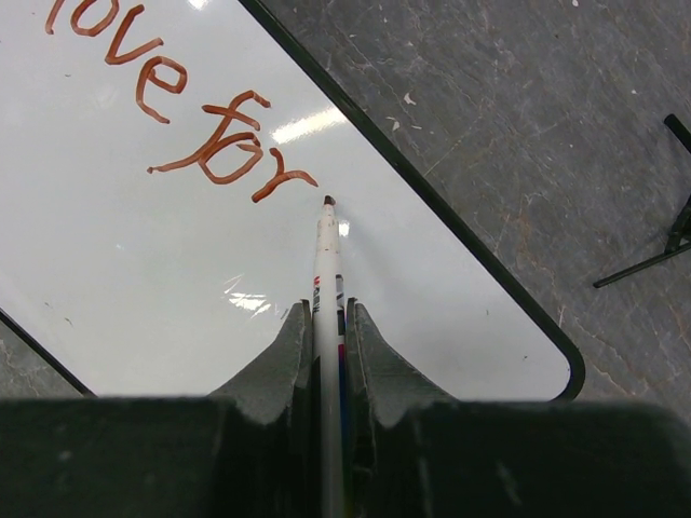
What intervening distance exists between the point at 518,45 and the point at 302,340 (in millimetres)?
390

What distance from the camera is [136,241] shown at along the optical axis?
210 millimetres

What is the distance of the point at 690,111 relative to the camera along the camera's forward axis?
45.4 centimetres

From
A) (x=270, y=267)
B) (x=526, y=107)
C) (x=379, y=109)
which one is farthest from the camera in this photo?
(x=526, y=107)

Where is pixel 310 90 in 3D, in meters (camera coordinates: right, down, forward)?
(-0.013, -0.061, 0.168)

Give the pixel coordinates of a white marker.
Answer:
[325,259]

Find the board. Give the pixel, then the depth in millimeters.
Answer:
(98, 281), 222 millimeters

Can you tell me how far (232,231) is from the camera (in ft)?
0.65

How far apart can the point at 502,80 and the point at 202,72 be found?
0.29 meters

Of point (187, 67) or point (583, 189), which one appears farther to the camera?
point (583, 189)

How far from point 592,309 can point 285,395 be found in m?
0.39

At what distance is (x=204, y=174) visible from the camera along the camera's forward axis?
190 millimetres

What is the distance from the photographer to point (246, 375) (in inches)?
3.43

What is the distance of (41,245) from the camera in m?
0.22

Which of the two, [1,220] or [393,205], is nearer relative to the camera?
[393,205]

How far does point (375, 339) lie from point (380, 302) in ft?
0.29

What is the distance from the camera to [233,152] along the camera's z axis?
18.4 cm

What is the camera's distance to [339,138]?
0.565 feet

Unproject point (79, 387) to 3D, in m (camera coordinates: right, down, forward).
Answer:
(-0.144, 0.070, 0.249)
